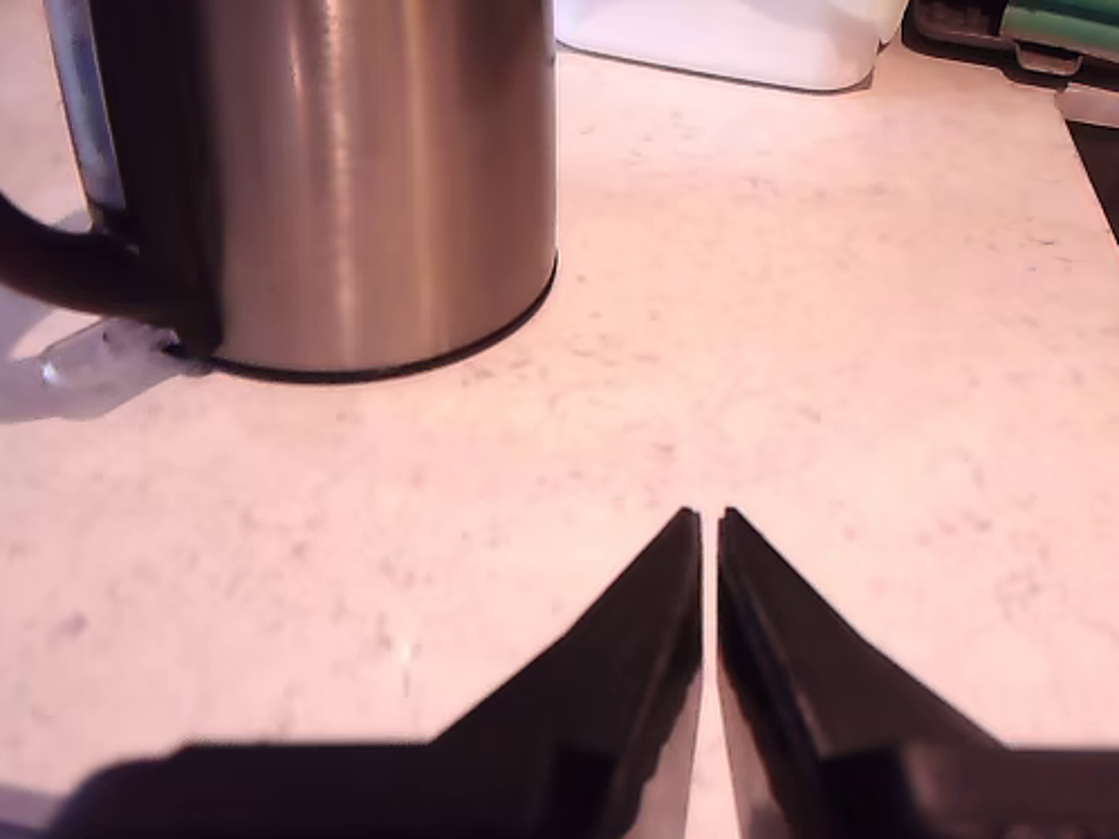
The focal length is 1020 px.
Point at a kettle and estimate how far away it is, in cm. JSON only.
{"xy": [319, 75], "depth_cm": 28.1}
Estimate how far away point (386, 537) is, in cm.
29.0
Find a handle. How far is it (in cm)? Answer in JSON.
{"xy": [28, 243], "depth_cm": 26.7}
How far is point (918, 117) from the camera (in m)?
0.593
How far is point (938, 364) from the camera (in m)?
0.389
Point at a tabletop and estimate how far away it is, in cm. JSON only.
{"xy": [857, 366], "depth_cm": 38.4}
